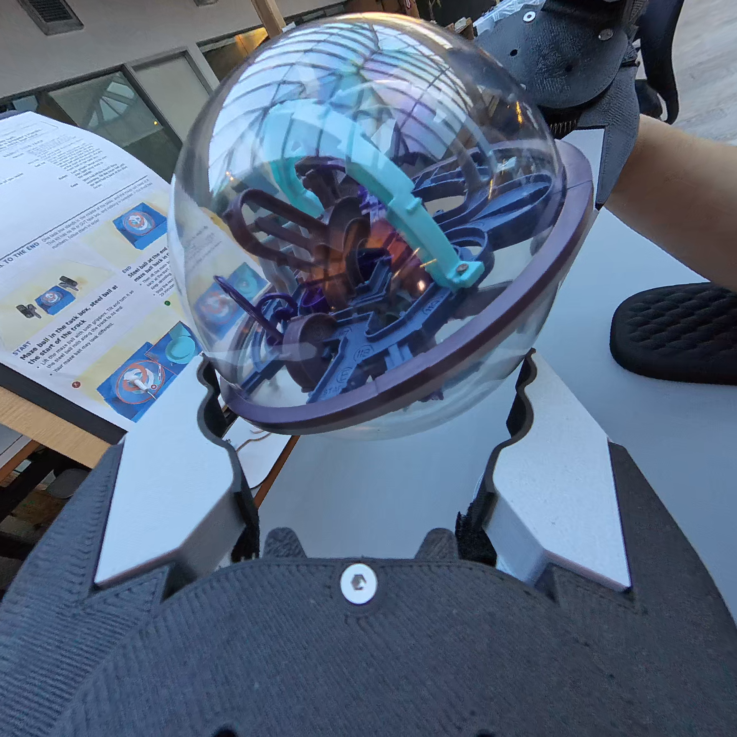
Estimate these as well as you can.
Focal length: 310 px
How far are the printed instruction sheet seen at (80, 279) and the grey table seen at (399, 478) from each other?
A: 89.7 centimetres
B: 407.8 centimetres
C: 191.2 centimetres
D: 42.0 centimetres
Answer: D
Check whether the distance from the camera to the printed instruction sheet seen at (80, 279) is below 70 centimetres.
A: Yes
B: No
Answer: A
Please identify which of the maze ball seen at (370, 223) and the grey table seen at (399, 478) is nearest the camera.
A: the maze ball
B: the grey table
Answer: A
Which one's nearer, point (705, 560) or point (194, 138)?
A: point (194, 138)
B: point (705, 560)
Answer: A
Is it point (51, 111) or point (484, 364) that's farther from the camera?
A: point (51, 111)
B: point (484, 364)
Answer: A
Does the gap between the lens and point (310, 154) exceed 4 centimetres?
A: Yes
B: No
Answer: A
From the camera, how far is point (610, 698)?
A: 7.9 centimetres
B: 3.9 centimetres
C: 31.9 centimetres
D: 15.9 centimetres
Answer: B
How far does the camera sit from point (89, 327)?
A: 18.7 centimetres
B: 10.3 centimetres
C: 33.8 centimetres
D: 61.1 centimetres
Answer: C
